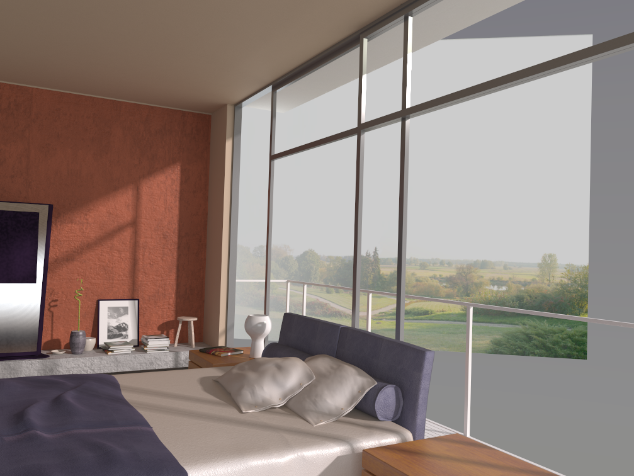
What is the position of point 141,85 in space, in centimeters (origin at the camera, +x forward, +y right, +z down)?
(595, -187, -163)

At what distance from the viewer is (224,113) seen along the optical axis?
6.66m

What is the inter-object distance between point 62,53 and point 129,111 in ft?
5.11

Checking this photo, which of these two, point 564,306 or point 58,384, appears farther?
point 564,306

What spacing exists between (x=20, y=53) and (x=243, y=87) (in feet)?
6.91

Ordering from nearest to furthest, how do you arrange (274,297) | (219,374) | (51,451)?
(51,451) → (219,374) → (274,297)

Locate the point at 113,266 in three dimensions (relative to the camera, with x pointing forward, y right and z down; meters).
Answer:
(6.50, -2.37, 0.33)

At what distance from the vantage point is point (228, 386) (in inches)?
130

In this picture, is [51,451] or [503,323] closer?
[51,451]

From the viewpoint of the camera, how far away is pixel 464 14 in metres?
3.99

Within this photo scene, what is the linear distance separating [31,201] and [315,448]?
195 inches

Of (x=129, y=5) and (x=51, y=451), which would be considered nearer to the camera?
(x=51, y=451)

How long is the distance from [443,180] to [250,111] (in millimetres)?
8779

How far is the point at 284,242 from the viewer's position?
23803 mm

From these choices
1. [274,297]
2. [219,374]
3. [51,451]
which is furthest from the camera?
[274,297]

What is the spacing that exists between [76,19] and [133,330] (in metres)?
3.57

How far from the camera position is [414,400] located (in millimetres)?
2876

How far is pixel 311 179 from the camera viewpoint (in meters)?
23.7

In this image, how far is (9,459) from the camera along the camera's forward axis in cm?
213

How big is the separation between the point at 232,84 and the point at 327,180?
17.8 metres

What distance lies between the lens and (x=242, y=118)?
79.8ft

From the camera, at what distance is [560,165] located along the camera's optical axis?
21.9 meters

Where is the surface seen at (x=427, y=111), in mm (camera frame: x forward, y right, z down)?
(3640, 718, -827)
